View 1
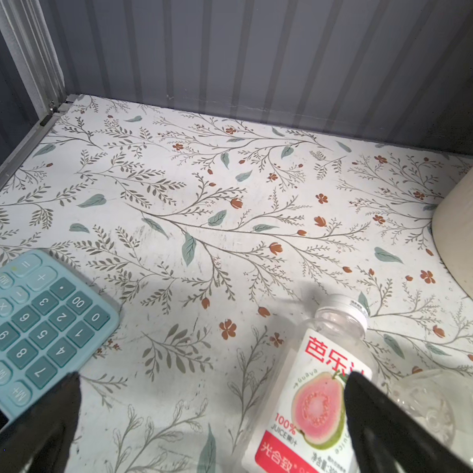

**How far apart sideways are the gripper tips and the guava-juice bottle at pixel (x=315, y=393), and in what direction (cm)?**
Something like 7.2 cm right.

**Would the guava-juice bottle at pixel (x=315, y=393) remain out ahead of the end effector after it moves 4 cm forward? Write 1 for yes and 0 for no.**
1

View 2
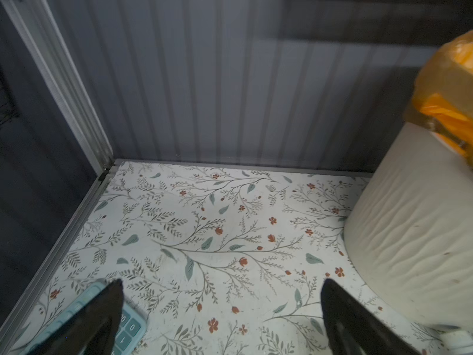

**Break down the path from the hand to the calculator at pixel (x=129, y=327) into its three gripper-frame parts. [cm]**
That's 12.9 cm left, 21.9 cm down and 10.5 cm forward.

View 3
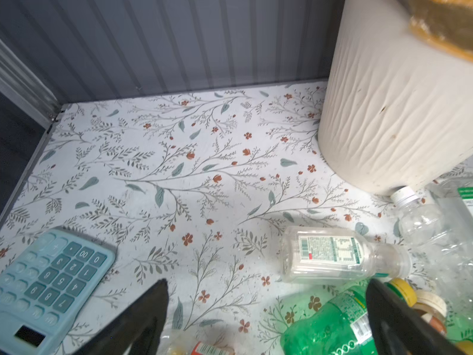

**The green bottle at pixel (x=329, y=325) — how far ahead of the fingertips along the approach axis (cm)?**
5.5 cm forward.

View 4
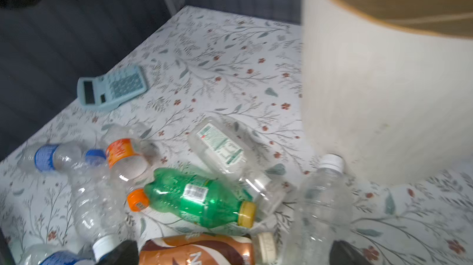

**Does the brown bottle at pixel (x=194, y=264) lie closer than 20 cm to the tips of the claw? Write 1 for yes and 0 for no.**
1

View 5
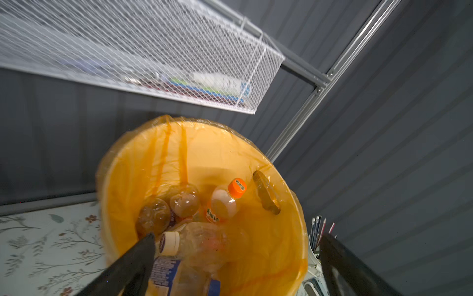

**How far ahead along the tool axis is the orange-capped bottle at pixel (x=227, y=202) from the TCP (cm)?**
About 18.5 cm along the axis.

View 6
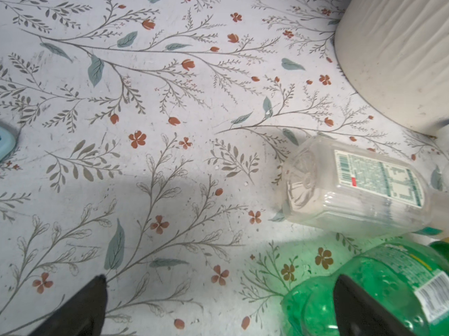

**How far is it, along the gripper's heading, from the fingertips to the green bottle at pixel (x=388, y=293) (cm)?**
Roughly 2.8 cm.

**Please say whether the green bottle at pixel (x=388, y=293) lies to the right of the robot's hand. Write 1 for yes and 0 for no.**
1

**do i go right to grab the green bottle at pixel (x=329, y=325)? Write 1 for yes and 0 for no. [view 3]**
1

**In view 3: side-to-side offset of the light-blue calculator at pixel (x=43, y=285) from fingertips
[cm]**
Estimate: 27.4 cm left.

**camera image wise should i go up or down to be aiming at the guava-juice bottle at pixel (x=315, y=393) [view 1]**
Go down to aim at the guava-juice bottle at pixel (x=315, y=393).

